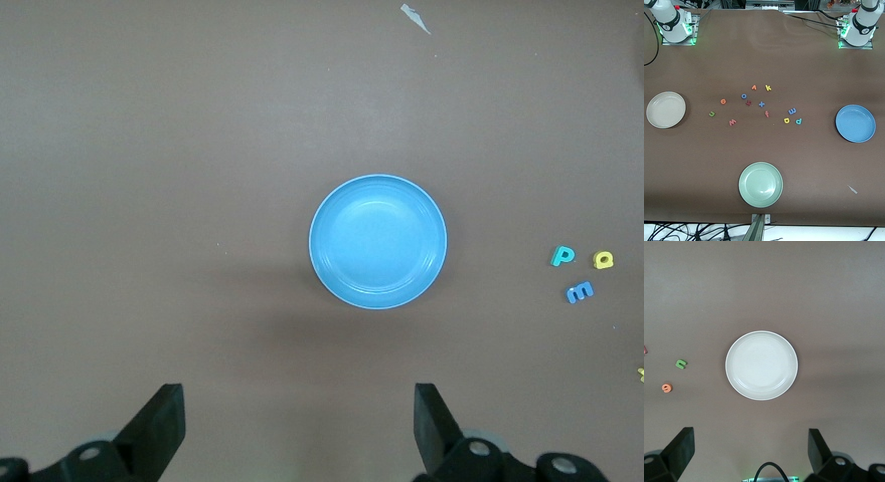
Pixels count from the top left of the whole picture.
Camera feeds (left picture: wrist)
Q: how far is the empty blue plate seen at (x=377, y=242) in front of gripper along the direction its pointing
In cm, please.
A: Looks like 41.8 cm.
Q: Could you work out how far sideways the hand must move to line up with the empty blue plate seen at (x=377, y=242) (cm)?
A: My estimate is 8.7 cm to the right.
